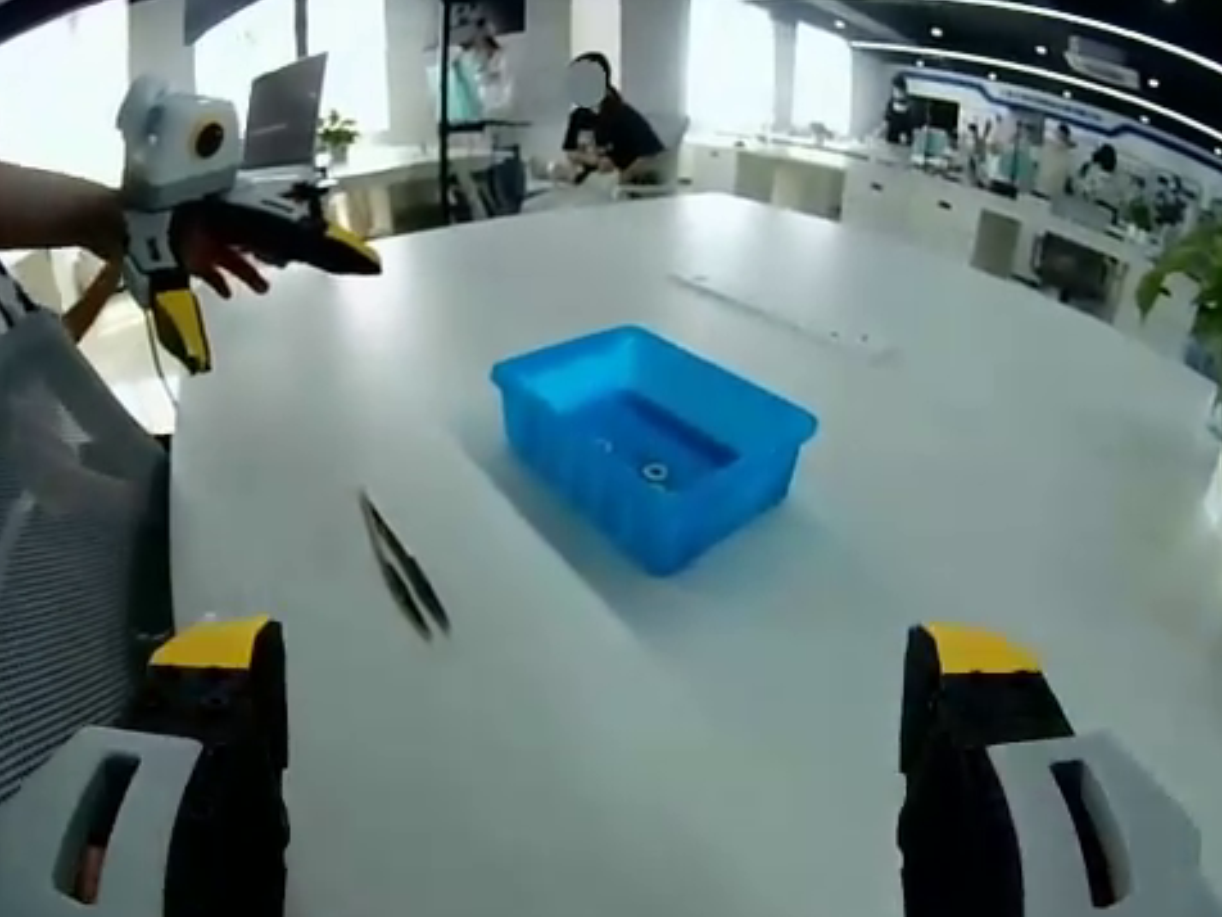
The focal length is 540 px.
The blue container at (x=650, y=437) measures 17.4cm across.
Looking through the camera, the blue container at (x=650, y=437) is about 35.9cm away.
